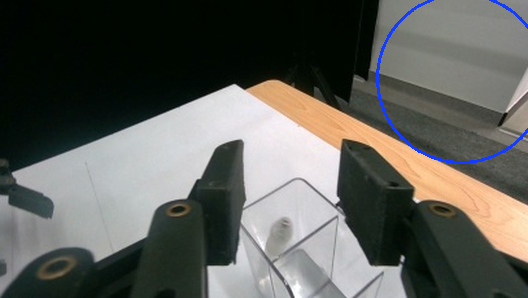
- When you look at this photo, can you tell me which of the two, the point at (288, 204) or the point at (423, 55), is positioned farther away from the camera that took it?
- The point at (423, 55).
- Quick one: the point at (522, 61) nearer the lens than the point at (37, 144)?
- No.
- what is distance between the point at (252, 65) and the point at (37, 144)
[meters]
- 0.80 m.
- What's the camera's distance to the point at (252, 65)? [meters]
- 1.21 m.
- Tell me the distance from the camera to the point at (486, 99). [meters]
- 1.37 m.
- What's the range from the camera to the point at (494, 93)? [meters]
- 1.32 m.
